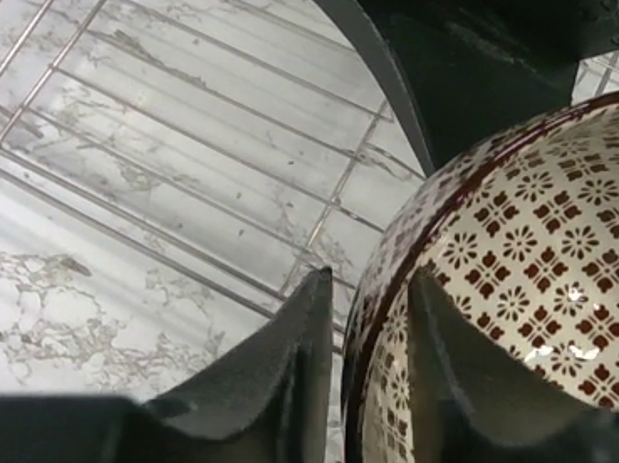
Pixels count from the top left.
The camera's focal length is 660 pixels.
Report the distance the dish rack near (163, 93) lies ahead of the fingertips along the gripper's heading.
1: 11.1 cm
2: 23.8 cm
2
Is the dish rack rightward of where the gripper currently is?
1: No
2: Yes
1
